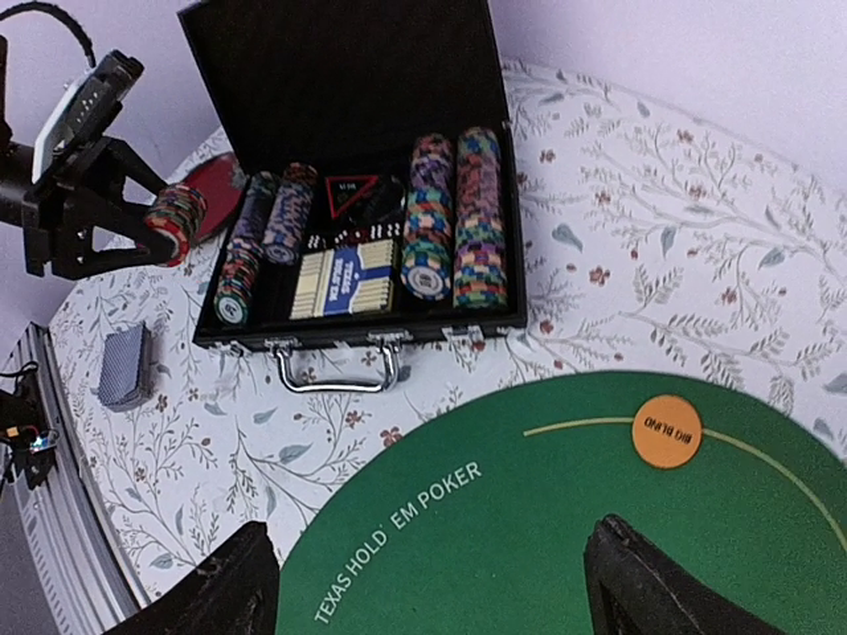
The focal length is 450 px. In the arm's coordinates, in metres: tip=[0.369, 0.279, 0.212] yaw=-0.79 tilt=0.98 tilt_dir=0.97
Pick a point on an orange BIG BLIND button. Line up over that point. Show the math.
Orange BIG BLIND button: at (666, 426)
Spot straight below the gripper: (514, 543)
Offset right in the image ≈ 0.108 m
Offset up in the image ≈ 0.063 m
Image right, in the arm's axes = (cos(yaw), sin(yaw)) = (cos(-0.79), sin(-0.79)) = (0.704, -0.710)
Image up, in the arm's axes = (-sin(yaw), cos(yaw)) = (0.710, 0.704)
Move = offset right · image right + offset up · image up = 0.108 · (0.704, -0.710) + 0.063 · (0.710, 0.704) = (0.121, -0.032) m
Target = tip + move = (0.369, 0.279) + (0.121, -0.032) = (0.490, 0.247) m
Length of the move = √(0.121² + (-0.032)²) = 0.125 m
Already lined up (within 0.02 m)? 0.125 ≥ 0.02, so no
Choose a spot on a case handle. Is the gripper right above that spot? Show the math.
Case handle: at (389, 349)
Spot straight below the gripper: (514, 543)
Offset right in the image ≈ -0.077 m
Offset up in the image ≈ 0.140 m
Image right, in the arm's axes = (cos(yaw), sin(yaw)) = (cos(-0.79), sin(-0.79)) = (0.704, -0.710)
Image up, in the arm's axes = (-sin(yaw), cos(yaw)) = (0.710, 0.704)
Move = offset right · image right + offset up · image up = -0.077 · (0.704, -0.710) + 0.140 · (0.710, 0.704) = (0.045, 0.153) m
Target = tip + move = (0.369, 0.279) + (0.045, 0.153) = (0.414, 0.432) m
Length of the move = √(0.045² + 0.153²) = 0.159 m
Lined up (within 0.02 m)? 0.159 ≥ 0.02, so no
